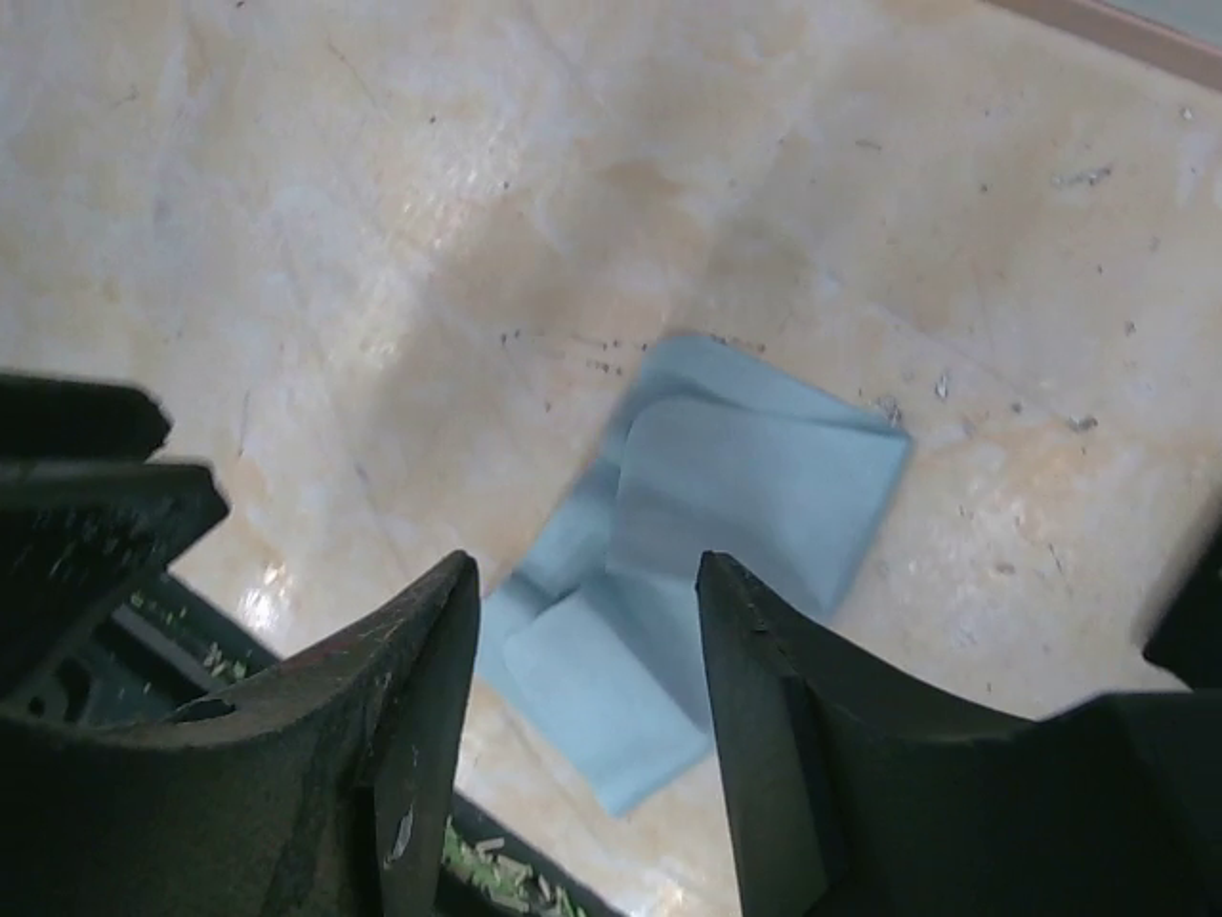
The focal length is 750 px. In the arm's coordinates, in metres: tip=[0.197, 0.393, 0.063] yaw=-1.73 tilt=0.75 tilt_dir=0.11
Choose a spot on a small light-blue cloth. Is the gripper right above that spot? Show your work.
Small light-blue cloth: at (732, 457)
Where the gripper would land: (640, 513)
Error right in the picture ≈ 0.024 m
Error up in the picture ≈ 0.016 m
Picture right, in the arm's axes = (cos(yaw), sin(yaw)) = (cos(-1.73), sin(-1.73)) = (-0.159, -0.987)
Picture up, in the arm's axes = (-sin(yaw), cos(yaw)) = (0.987, -0.159)
Move = error right · picture right + error up · picture up = 0.024 · (-0.159, -0.987) + 0.016 · (0.987, -0.159) = (0.012, -0.026) m
Target = tip + move = (0.197, 0.393) + (0.012, -0.026) = (0.209, 0.367) m
Length of the move = √(0.012² + (-0.026)²) = 0.029 m
Lined up (within 0.02 m)? 0.029 ≥ 0.02, so no
